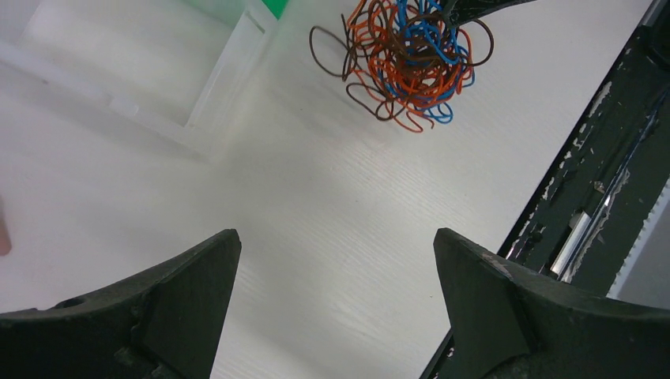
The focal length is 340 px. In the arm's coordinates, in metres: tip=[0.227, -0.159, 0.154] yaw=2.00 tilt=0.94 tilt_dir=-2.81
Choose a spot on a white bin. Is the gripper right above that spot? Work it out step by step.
White bin: at (154, 58)
Spot straight below the gripper: (314, 220)
Offset right in the picture ≈ -0.130 m
Offset up in the picture ≈ 0.133 m
Picture right, in the arm's axes = (cos(yaw), sin(yaw)) = (cos(2.00), sin(2.00)) = (-0.416, 0.909)
Picture up, in the arm's axes = (-sin(yaw), cos(yaw)) = (-0.909, -0.416)
Move = offset right * picture right + offset up * picture up = -0.130 * (-0.416, 0.909) + 0.133 * (-0.909, -0.416) = (-0.067, -0.173) m
Goal = tip + move = (0.227, -0.159) + (-0.067, -0.173) = (0.160, -0.332) m
Distance to move = sqrt((-0.067)^2 + (-0.173)^2) = 0.186 m
Lined up (within 0.02 m)? 0.186 >= 0.02, so no
